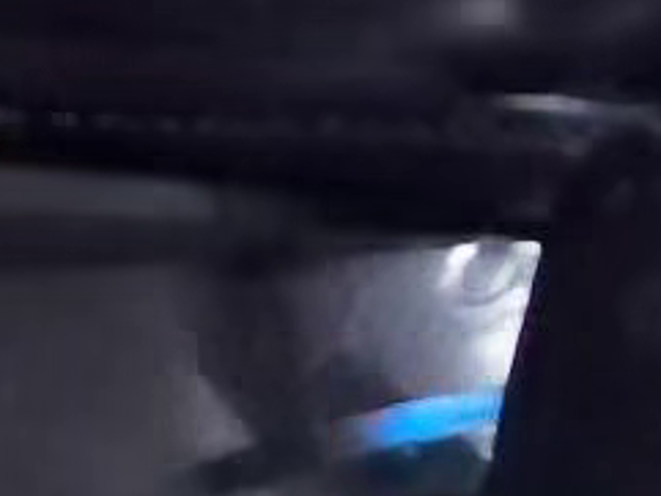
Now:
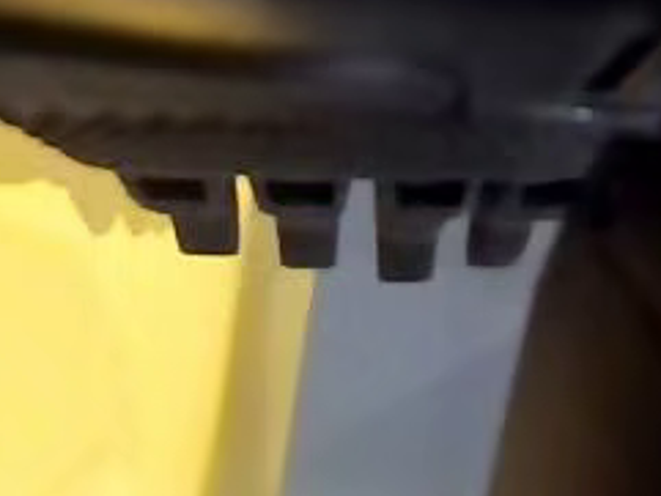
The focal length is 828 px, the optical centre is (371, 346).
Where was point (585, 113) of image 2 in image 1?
on the gripper
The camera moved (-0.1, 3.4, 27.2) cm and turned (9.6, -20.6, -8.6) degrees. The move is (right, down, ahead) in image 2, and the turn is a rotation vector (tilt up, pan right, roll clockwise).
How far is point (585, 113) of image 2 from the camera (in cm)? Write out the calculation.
In image 1: it moves with the camera, so can't triangulate
Depth ≈ 5.5 cm
